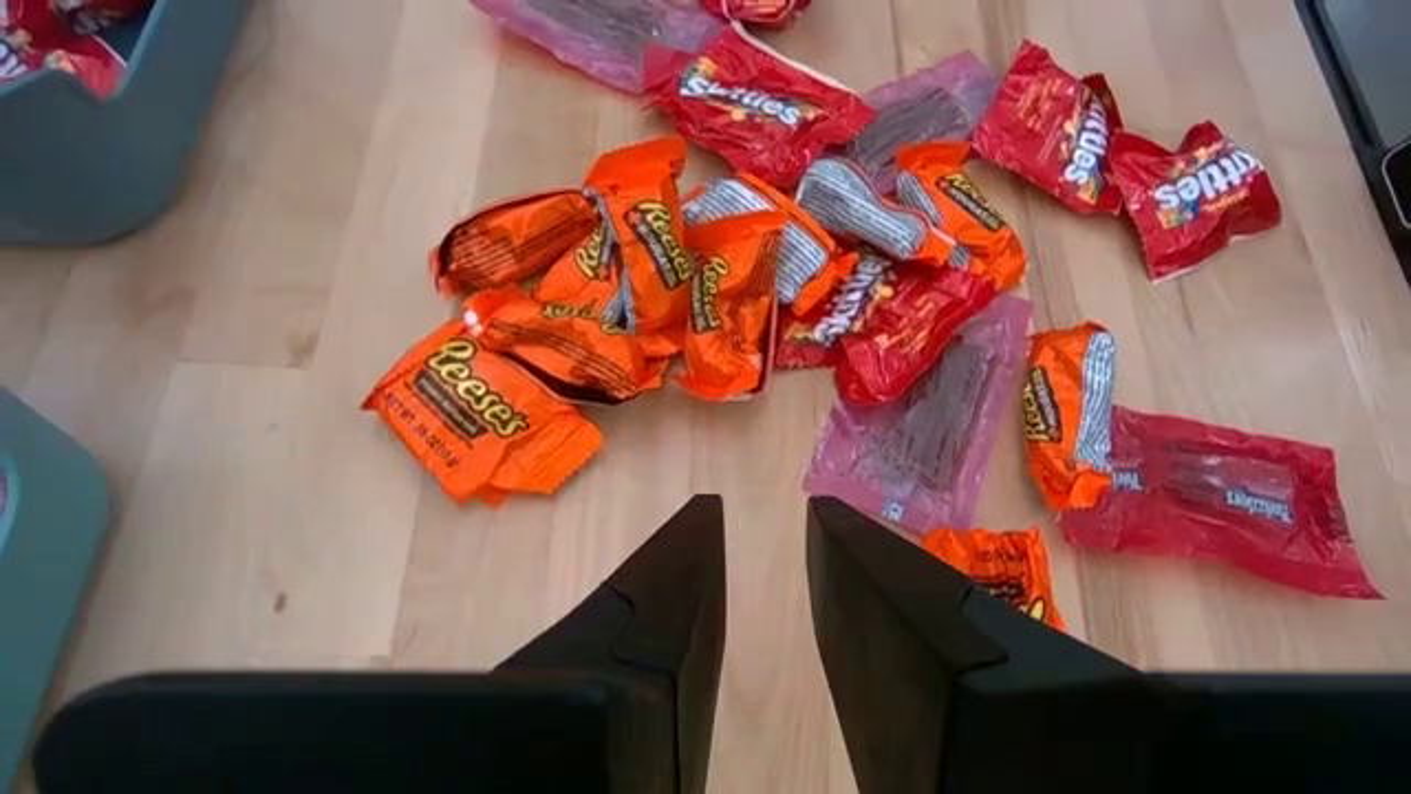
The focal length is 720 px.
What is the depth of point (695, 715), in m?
0.069
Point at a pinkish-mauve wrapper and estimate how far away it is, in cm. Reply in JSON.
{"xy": [854, 475], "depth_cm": 26.2}
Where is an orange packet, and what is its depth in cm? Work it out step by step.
Pixel: (497, 437)
Endpoints: (411, 349), (553, 491)
Apparent size = √((553 - 411)² + (491 - 349)²) = 201 px
Real size ≈ 7.1 cm
Distance = focal length × real size / apparent size = 720 × 7.1 / 201 = 25.4 cm
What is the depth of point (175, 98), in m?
0.266
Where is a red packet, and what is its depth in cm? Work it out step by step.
Pixel: (1198, 188)
Endpoints: (1126, 210), (1259, 164)
Apparent size = √((1259 - 1126)² + (210 - 164)²) = 141 px
Real size ≈ 6.1 cm
Distance = focal length × real size / apparent size = 720 × 6.1 / 141 = 31.1 cm
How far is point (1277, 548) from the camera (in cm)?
25.5
